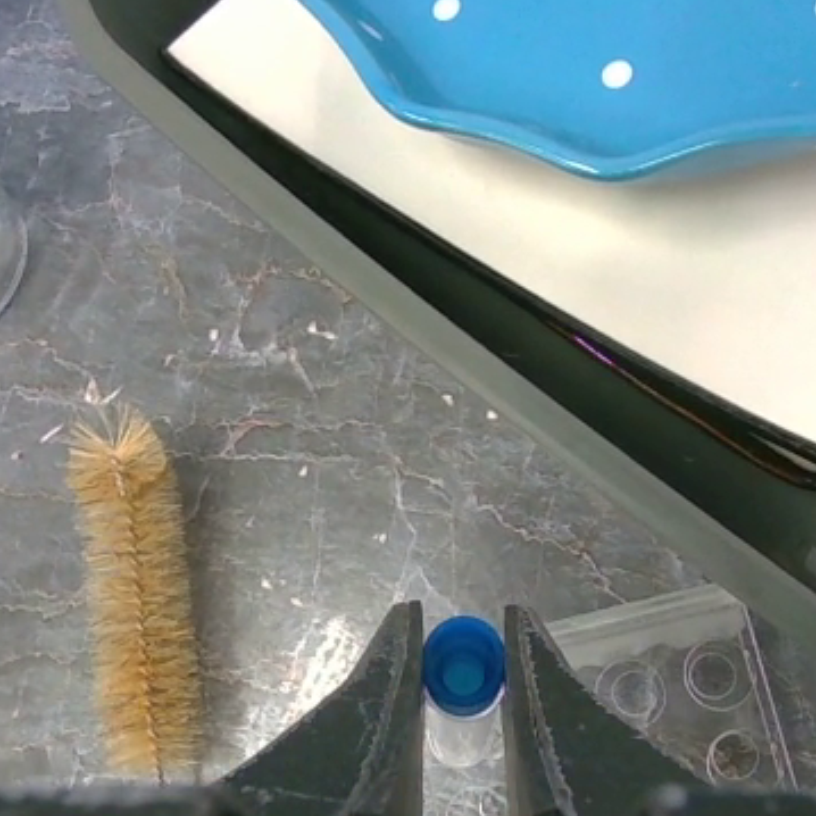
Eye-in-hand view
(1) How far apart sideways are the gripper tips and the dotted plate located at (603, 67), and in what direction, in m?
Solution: Right: 0.031 m.
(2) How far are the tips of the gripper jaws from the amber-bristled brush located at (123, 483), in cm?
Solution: 12.8 cm.
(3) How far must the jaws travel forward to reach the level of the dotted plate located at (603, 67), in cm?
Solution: 12.4 cm.
